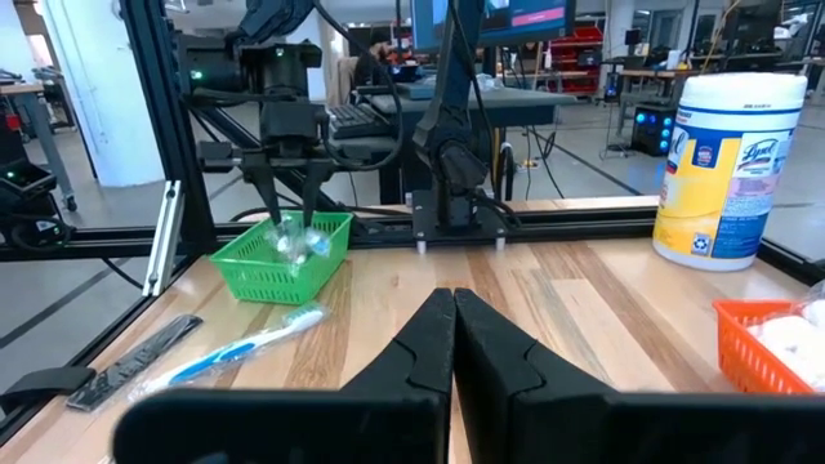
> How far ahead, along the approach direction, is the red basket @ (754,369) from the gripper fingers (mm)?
about 144 mm
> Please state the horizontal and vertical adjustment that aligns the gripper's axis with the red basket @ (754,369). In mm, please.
229 mm right, then 136 mm down
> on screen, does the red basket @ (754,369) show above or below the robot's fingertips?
below
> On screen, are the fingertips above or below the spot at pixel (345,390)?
above
